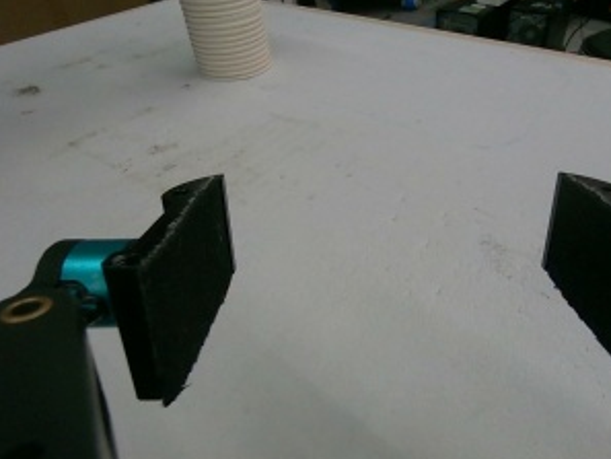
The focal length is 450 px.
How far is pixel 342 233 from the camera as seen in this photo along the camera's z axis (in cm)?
24.8

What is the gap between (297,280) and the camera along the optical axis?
8.89 inches

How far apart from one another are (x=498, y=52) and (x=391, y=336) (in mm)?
360

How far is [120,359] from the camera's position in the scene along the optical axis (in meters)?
0.20

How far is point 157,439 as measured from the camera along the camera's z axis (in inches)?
6.85

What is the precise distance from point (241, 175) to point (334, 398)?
0.17 metres

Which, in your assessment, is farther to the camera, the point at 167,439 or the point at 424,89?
the point at 424,89

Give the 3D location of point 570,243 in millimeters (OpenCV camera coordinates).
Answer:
(60, 3, 95)

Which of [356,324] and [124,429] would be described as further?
[356,324]

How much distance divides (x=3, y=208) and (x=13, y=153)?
79 millimetres

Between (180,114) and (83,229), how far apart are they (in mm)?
148

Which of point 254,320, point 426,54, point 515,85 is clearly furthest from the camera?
point 426,54

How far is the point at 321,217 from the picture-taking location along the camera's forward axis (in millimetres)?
262

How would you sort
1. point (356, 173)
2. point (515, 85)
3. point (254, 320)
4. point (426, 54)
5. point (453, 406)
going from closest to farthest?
point (453, 406)
point (254, 320)
point (356, 173)
point (515, 85)
point (426, 54)

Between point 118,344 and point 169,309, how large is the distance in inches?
5.83

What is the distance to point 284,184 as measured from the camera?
0.957ft

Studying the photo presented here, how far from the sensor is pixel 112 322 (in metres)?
0.08

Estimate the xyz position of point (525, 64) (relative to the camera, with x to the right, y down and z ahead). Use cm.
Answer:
(20.8, -15.5, 39.9)

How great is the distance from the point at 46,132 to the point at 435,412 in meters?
0.37

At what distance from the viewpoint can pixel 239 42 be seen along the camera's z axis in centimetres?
41.6

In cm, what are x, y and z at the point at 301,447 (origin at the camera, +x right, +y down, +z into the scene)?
(-0.1, 7.9, 16.3)

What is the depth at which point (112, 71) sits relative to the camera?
0.48 m

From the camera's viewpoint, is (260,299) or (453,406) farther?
(260,299)
